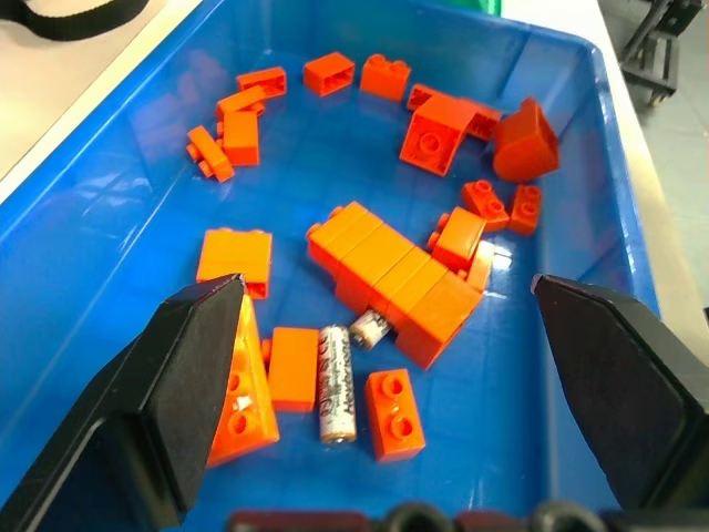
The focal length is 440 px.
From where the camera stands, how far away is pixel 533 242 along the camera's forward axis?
0.764ft

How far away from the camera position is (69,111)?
9.43 inches

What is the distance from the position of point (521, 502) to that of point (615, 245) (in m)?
0.105

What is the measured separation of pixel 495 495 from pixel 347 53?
0.269m

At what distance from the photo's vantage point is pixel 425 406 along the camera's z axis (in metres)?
0.176

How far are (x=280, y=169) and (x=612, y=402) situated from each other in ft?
0.665

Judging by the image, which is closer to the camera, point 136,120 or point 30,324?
point 30,324

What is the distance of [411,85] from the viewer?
0.297m

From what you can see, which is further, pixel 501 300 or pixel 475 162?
pixel 475 162

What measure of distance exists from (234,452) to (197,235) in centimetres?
10.6

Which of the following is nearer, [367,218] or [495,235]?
[367,218]

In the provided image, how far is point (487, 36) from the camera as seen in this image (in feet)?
0.894

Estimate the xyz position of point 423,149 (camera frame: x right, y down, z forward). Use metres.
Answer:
(0.039, -0.067, 0.247)

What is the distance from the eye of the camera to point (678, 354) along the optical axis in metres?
0.064

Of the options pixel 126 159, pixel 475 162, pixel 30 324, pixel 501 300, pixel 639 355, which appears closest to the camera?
pixel 639 355

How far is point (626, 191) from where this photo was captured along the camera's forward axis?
0.185m

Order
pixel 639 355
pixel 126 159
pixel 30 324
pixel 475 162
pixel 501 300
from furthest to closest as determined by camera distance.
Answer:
pixel 475 162 → pixel 501 300 → pixel 126 159 → pixel 30 324 → pixel 639 355

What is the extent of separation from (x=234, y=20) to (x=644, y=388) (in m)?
0.269

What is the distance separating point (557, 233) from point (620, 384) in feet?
0.540

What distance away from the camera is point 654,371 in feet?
0.205

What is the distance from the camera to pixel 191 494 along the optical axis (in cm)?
6.9

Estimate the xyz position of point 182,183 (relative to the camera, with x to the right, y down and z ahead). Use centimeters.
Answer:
(-8.8, -4.4, 22.4)

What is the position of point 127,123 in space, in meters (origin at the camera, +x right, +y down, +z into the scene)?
(-0.092, -0.059, 0.177)
